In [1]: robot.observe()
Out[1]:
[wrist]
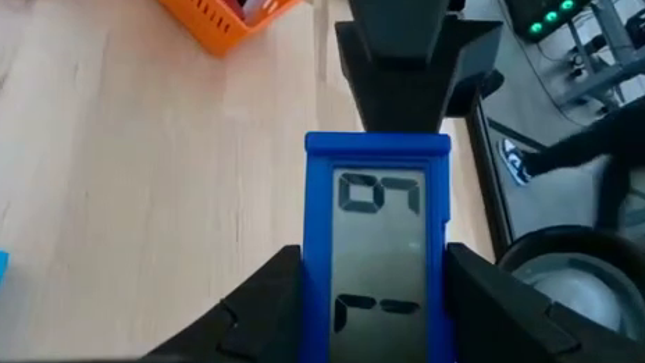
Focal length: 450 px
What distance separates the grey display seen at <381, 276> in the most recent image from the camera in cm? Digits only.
9.8
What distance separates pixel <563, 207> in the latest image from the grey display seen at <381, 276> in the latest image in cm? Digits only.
279.6
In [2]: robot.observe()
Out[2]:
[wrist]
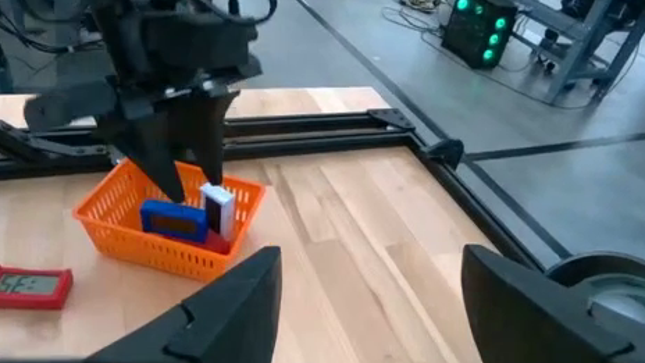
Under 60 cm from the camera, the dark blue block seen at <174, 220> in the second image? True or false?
true
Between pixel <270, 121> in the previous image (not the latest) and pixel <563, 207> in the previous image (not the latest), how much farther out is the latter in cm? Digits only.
213.8
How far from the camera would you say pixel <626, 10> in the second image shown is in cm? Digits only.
293.8
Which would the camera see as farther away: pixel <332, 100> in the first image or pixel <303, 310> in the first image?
pixel <332, 100> in the first image
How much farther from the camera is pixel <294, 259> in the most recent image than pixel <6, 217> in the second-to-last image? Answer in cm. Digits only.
23.2
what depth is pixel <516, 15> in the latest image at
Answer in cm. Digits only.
324.7
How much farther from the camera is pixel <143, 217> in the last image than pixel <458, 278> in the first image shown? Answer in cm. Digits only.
35.0
